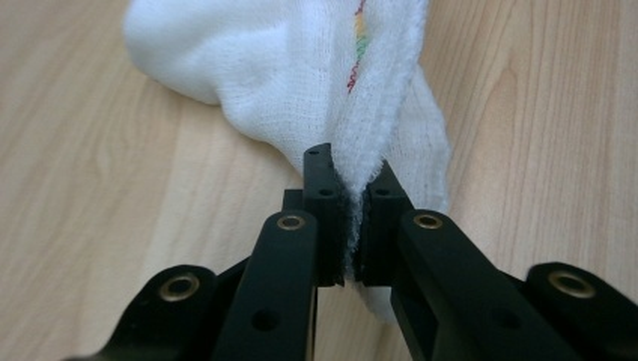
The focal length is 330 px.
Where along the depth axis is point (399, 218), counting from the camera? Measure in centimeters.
I'd say 7.9cm.
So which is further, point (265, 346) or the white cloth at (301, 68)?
The white cloth at (301, 68) is further away.
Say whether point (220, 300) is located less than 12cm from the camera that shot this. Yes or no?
yes
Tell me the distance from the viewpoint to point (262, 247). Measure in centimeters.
About 6.5cm from the camera.
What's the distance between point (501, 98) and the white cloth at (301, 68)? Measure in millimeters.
Looks like 83mm.
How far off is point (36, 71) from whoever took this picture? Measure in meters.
0.171m from the camera.
